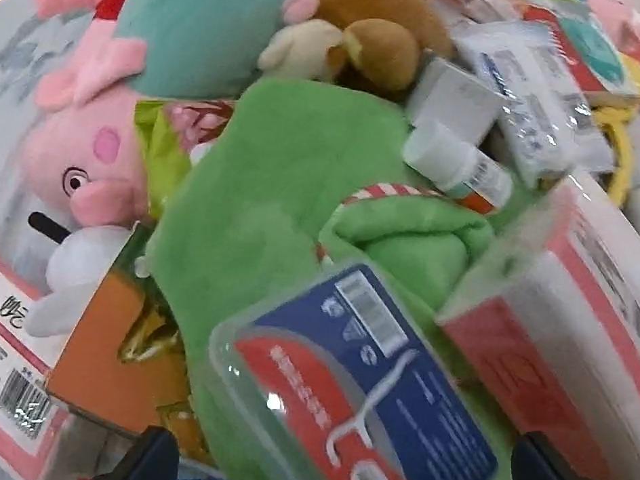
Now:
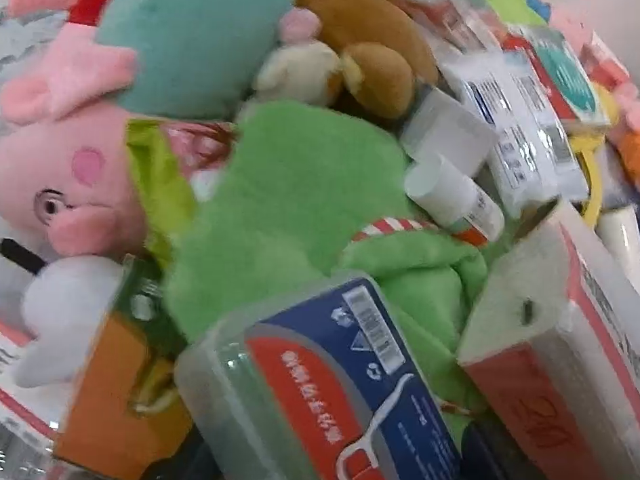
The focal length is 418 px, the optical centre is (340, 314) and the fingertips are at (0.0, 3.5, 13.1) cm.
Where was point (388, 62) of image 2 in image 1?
[388, 35]
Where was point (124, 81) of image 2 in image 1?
[136, 67]
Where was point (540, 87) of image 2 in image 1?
[560, 57]
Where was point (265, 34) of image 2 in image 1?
[268, 16]
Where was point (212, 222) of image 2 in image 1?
[195, 186]
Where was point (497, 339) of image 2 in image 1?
[474, 295]
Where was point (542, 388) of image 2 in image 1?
[521, 348]
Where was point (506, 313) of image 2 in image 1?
[490, 270]
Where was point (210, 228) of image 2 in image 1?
[192, 191]
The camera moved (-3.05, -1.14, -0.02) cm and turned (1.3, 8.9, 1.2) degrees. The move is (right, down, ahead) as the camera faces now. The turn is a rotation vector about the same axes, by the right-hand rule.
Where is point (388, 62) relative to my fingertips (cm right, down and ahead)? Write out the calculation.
Same point in image 1: (388, 35)
Lens distortion: large, but it has little effect on this depth
Without the rotation = (388, 35) rotated by (-1.3, -8.9, -1.2) degrees = (317, 49)
Disparity in x = 317 - 388 = -71 px
Pixels from centre = 317 - 340 = -23 px
Depth = (focal length · move right - pixels from centre · move ahead) / disparity = (418 · (-3.05) - (-23) · (-0.02)) / (-71) = (-1274.9 - 0.46) / (-71) = -1275.36 / (-71) = 18.0 cm
Right of the camera ≈ 2.4 cm
Down from the camera ≈ -12.6 cm
Offset = (right, down, depth) - fingertips = (2.4, -12.6, 18.0) - (0.0, 3.5, 13.1) = (2.4, -16.1, 4.9) cm
Would the fingertips close on that exact spot? no
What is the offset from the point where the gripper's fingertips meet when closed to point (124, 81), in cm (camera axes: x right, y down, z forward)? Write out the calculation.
Same point in image 1: (136, 67)
Lens distortion: too large to triangulate
Depth by eye ≈ 14.7 cm
Right of the camera ≈ -9.7 cm
Down from the camera ≈ -10.4 cm
Offset = (right, down, depth) - fingertips = (-9.7, -10.4, 14.7) - (0.0, 3.5, 13.1) = (-9.7, -13.9, 1.6) cm
Would the fingertips close on that exact spot? no
